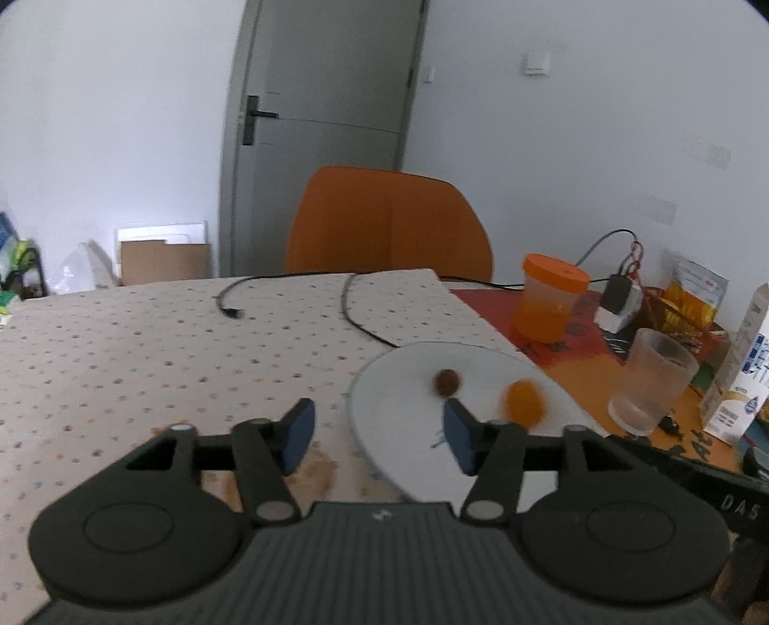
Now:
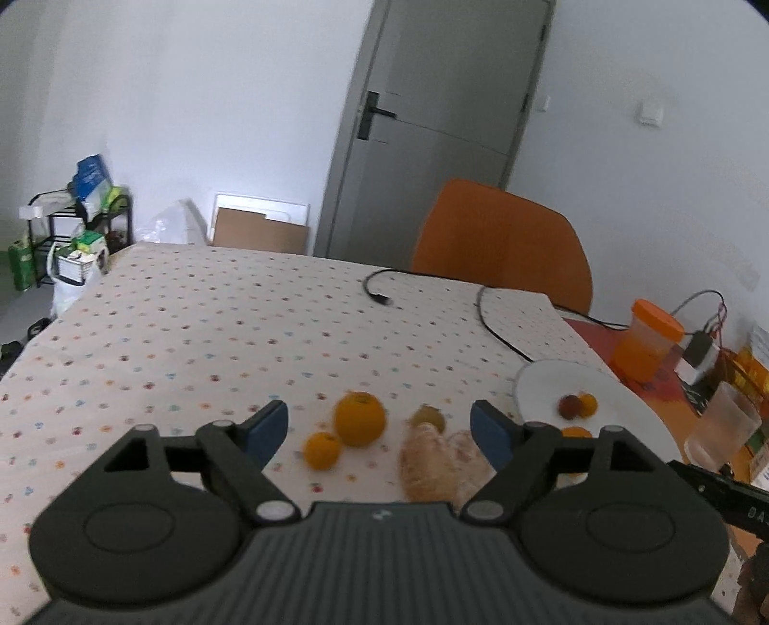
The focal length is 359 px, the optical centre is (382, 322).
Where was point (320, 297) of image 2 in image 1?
[171, 324]
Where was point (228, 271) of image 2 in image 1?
[91, 315]
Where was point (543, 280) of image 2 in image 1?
[436, 253]
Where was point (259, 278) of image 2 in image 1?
[118, 315]
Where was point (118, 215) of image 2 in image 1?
[29, 269]
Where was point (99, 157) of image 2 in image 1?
[3, 215]
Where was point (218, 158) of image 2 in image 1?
[112, 192]
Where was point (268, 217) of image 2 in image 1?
[168, 242]
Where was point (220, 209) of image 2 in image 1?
[122, 244]
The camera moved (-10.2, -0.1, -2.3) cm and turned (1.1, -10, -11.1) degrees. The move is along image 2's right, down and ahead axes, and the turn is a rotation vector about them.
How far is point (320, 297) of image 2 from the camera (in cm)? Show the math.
In image 1: (171, 324)
Lens distortion: too large to triangulate
Depth ~ 43.2 cm
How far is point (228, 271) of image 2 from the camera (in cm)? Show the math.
In image 1: (91, 315)
Lens distortion: too large to triangulate
Depth ~ 43.3 cm
